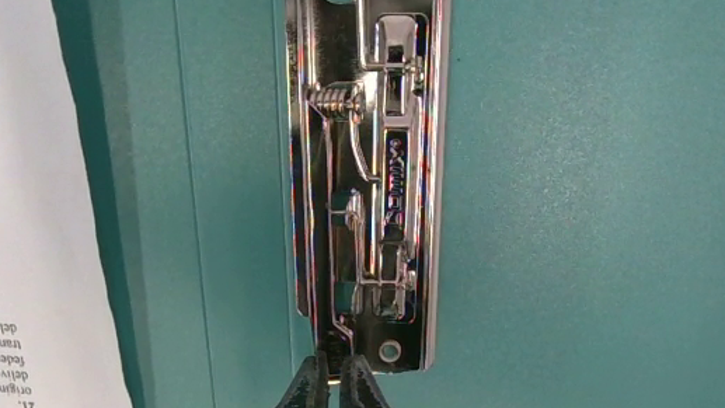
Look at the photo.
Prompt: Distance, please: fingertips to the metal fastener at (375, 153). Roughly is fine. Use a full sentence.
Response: Measured at the fingertips, my distance to the metal fastener at (375, 153) is 5 cm.

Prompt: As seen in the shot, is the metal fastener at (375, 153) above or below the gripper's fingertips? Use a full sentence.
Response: The metal fastener at (375, 153) appears above the gripper's fingertips in the shot.

